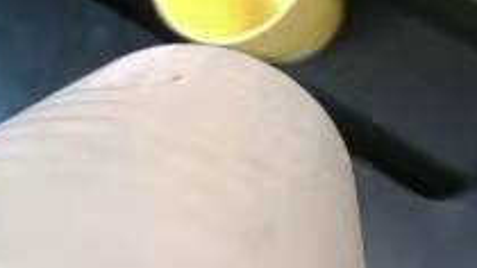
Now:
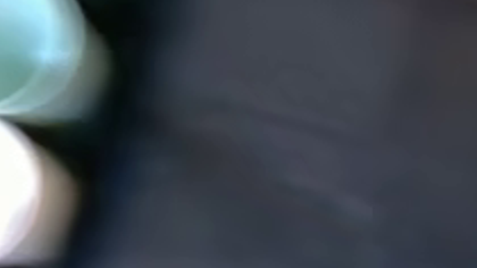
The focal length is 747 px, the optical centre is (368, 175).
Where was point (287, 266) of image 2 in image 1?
out of view
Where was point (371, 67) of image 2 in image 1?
out of view
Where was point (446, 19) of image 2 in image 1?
out of view
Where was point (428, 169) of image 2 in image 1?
out of view
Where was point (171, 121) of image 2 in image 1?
out of view
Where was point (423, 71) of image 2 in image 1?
out of view
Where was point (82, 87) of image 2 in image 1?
out of view
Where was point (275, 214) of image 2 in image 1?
out of view
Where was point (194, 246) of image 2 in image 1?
out of view
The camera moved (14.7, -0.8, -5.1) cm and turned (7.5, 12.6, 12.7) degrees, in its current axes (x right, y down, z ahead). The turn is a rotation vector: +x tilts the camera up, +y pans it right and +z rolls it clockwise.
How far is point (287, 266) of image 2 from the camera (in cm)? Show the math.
In image 1: out of view, so can't triangulate
Depth by eye ≈ 41.9 cm
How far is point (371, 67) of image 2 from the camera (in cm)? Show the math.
In image 1: out of view, so can't triangulate
Depth by eye ≈ 43.6 cm
